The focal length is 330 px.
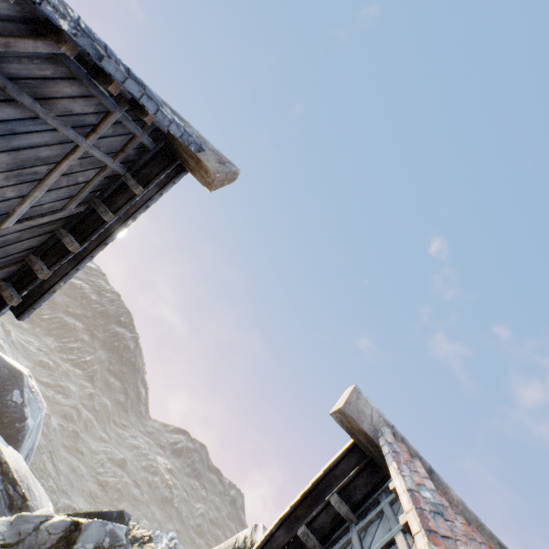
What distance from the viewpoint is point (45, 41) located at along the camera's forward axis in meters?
2.07

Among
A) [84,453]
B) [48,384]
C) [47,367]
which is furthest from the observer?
[47,367]

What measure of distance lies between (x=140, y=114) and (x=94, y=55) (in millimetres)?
857

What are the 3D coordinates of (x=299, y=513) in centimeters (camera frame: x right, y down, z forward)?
(24, 237, 332)

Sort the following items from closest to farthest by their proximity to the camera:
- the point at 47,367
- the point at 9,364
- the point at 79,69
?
the point at 79,69 → the point at 9,364 → the point at 47,367

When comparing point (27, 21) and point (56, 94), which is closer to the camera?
point (27, 21)

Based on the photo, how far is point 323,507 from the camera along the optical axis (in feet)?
10.8

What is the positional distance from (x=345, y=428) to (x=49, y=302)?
91.5 metres

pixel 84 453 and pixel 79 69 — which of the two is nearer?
pixel 79 69

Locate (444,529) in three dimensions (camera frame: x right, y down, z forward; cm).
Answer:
(103, 155, 209)

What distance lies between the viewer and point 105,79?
2.36 m

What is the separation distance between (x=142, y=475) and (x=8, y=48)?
79.5 metres

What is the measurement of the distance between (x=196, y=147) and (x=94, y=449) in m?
67.3

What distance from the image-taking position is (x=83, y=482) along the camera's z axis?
143ft

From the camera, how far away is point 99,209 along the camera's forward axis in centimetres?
340

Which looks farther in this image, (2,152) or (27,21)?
(2,152)

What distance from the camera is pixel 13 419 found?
58.5 feet

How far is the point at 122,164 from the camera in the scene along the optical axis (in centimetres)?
340

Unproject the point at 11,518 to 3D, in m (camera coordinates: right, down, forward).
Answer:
(-6.21, 5.73, 7.60)

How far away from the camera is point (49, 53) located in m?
2.16

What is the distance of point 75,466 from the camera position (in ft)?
145

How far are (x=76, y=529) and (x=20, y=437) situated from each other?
1358cm

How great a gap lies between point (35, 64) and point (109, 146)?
3.19ft
